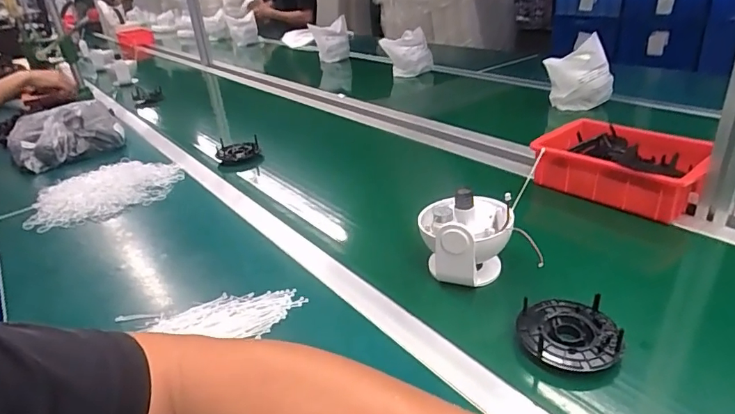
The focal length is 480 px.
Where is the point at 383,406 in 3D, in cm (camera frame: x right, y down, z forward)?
(1.0, 11.8, 28.1)

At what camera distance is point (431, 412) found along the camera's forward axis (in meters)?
0.281

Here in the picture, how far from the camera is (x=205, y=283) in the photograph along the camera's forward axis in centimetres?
66.6

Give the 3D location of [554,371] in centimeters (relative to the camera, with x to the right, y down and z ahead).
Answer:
(18.6, 16.4, 47.4)

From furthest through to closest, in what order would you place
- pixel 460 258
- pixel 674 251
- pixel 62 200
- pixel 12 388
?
pixel 62 200 → pixel 674 251 → pixel 460 258 → pixel 12 388

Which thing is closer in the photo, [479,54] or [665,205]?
[665,205]

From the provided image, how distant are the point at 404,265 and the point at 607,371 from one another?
2.264 feet

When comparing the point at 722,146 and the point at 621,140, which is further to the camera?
the point at 621,140

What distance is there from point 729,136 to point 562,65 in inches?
23.14

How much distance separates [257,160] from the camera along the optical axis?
105.6cm

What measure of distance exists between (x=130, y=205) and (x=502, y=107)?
1220 mm

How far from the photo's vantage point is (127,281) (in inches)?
28.25

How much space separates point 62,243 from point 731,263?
1059 millimetres

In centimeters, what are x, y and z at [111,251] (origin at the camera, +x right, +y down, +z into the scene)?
(-40.4, 7.0, 75.4)

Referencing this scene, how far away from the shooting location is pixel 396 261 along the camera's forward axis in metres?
1.182

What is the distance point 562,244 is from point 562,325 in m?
0.352

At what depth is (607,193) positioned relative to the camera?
751 mm

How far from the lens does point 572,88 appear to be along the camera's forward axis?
1.178 m

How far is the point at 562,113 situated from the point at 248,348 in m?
1.141

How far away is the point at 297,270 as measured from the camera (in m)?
0.651

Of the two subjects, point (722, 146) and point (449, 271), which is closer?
point (449, 271)

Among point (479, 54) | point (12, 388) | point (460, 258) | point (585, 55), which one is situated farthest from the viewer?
point (479, 54)

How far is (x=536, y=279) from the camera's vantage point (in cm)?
86.4
